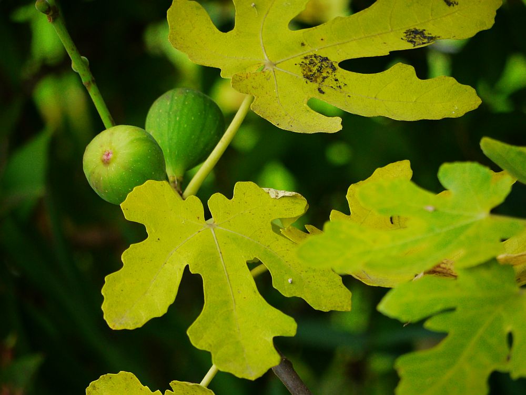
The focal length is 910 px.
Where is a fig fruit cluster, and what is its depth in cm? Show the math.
Location: (154, 145)
Edge pixels: (88, 181), (219, 109)
Apparent span = sqrt((219 - 88)**2 + (181 - 109)**2) = 149 px
Actual span ~ 7.0 cm
Distance = focal length * actual span / apparent span = 910 * 7.0 / 149 = 42.8 cm
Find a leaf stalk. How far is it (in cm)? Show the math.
Location: (218, 148)
Edge pixels: (185, 198), (253, 97)
Apparent span = sqrt((253 - 185)**2 + (198 - 97)**2) = 122 px
Actual span ~ 5.4 cm
Distance = focal length * actual span / apparent span = 910 * 5.4 / 122 = 40.3 cm
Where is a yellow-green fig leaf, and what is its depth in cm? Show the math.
Location: (218, 269)
Edge pixels: (130, 246), (346, 309)
Apparent span = sqrt((346 - 130)**2 + (309 - 246)**2) = 225 px
Actual span ~ 9.3 cm
Distance = focal length * actual span / apparent span = 910 * 9.3 / 225 = 37.6 cm
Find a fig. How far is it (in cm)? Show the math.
Location: (184, 129)
Edge pixels: (178, 188), (188, 89)
Apparent span = sqrt((188 - 178)**2 + (188 - 89)**2) = 100 px
Actual span ~ 4.7 cm
Distance = focal length * actual span / apparent span = 910 * 4.7 / 100 = 42.8 cm
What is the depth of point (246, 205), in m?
0.38
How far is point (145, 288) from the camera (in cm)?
36.9
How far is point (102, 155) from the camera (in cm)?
39.5
